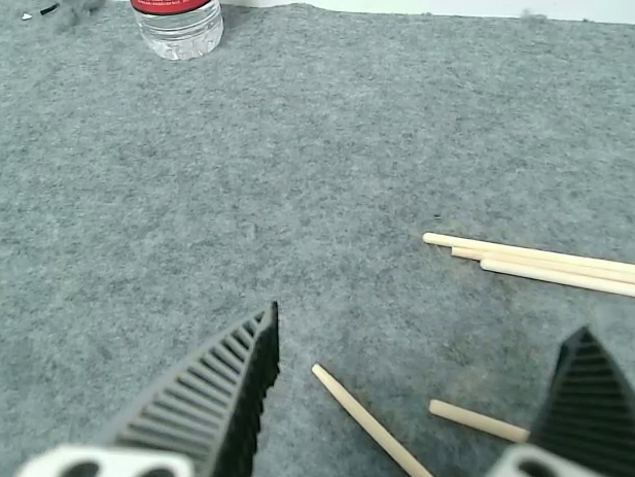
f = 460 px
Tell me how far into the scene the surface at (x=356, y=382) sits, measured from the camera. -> 0.178 m
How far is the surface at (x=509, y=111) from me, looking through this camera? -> 0.262 m
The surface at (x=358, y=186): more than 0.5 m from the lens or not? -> no
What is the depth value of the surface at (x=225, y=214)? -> 0.225 m
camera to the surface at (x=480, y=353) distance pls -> 0.183 m
